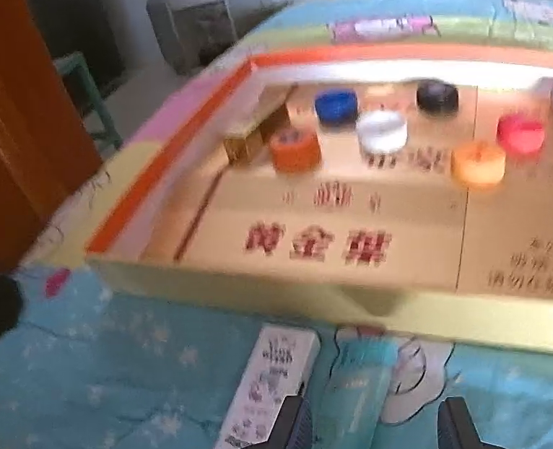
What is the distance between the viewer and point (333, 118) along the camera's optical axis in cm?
30.1

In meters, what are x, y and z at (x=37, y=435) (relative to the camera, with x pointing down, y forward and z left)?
(0.099, 0.188, 0.130)

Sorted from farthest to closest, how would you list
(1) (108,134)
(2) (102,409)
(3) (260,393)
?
(1) (108,134) → (2) (102,409) → (3) (260,393)

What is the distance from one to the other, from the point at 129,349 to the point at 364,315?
120 millimetres

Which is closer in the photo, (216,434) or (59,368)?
(216,434)

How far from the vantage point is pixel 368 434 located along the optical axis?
0.463 ft

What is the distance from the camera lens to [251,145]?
0.288 metres

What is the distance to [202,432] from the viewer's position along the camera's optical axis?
16.8cm

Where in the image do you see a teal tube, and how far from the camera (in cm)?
(357, 391), 15.3 cm

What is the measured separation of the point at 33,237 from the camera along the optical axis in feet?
1.042

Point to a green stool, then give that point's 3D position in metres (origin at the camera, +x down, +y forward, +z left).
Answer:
(86, 88), at (-0.518, 1.515, 0.724)

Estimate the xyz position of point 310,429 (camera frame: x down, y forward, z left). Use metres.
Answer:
(0.052, 0.106, -0.007)

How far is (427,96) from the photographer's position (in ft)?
0.935

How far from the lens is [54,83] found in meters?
0.318

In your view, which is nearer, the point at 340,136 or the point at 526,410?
the point at 526,410

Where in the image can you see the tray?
[458, 318]

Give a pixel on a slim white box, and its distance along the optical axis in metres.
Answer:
(267,391), 0.163 metres

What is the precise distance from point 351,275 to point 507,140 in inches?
5.08

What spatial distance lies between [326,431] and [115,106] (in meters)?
2.566

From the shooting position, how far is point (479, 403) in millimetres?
140

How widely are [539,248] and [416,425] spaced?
0.103 metres
